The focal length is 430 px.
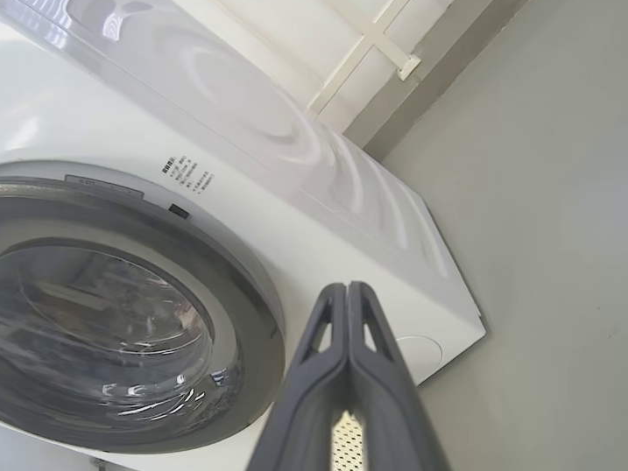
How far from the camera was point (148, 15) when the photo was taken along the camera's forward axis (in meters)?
0.491

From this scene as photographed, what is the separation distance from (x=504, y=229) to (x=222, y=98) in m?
0.469

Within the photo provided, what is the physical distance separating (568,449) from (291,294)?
0.335 meters

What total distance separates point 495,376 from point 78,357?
0.551 meters

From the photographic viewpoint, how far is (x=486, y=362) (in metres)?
0.579

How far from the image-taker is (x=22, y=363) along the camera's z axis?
1.894 ft

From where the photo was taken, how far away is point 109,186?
39.7 centimetres

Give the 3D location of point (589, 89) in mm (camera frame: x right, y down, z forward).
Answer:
(444, -236, 667)

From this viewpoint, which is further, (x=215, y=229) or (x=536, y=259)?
(x=536, y=259)

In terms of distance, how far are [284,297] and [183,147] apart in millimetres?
208

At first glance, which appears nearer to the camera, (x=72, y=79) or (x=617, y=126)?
(x=72, y=79)

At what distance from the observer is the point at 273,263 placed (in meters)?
0.491

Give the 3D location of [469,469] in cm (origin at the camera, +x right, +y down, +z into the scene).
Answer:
(18.8, 28.4, 52.3)

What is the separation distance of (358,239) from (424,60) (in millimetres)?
796

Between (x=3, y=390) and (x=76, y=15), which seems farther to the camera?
(x=3, y=390)

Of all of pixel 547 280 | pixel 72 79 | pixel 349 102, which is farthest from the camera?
pixel 349 102

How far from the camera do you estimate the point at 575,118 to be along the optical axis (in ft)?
2.188

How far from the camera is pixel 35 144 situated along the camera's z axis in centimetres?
40.6

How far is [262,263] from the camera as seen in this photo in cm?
48.9

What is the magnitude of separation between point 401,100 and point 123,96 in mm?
859

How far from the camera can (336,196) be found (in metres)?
0.534

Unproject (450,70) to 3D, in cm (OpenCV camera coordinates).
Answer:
(33.7, -41.1, 104.5)

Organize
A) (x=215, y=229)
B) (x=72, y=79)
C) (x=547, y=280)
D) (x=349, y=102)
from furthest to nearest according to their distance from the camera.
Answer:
(x=349, y=102) → (x=547, y=280) → (x=215, y=229) → (x=72, y=79)
